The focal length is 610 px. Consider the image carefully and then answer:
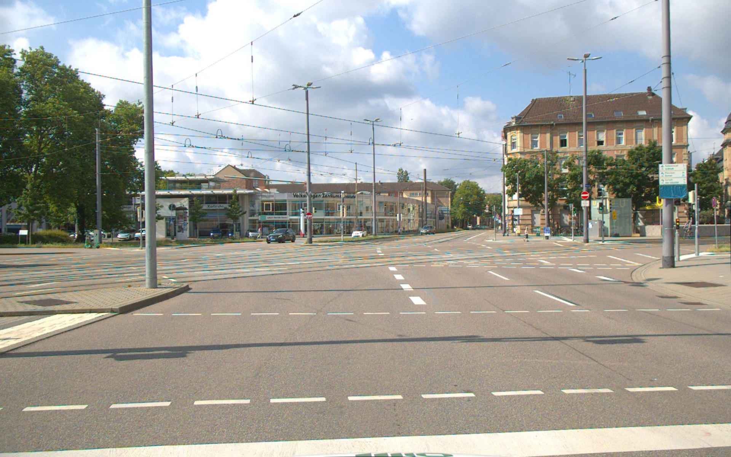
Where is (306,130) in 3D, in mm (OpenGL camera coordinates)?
(-5881, 8145, -55886)

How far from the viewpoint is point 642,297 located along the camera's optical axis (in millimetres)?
14857

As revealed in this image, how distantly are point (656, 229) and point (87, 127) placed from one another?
6373 centimetres

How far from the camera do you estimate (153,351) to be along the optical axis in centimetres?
779

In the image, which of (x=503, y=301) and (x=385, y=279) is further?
(x=385, y=279)

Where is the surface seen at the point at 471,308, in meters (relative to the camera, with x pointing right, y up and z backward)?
(2.02, -1.61, -12.43)

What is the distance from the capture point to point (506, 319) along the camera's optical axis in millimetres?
10878

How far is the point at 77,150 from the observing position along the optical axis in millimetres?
64781

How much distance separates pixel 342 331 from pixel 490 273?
12.5 meters

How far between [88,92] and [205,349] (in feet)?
258

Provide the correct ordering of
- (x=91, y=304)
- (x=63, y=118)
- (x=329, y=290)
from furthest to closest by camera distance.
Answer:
(x=63, y=118) → (x=329, y=290) → (x=91, y=304)

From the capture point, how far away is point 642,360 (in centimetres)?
756

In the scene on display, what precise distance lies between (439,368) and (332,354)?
1470 millimetres

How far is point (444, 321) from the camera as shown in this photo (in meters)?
10.6

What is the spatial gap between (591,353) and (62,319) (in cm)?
835

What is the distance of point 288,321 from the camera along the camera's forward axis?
34.4 ft

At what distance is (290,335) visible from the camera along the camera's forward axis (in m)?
9.15

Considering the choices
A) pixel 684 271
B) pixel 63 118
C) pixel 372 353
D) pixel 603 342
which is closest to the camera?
pixel 372 353

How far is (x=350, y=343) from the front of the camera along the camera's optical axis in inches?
336

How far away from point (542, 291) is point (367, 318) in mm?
6576

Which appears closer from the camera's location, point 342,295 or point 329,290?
point 342,295

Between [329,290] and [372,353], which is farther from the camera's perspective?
[329,290]

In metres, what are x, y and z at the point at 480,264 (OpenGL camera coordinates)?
(4.38, -1.54, -24.68)
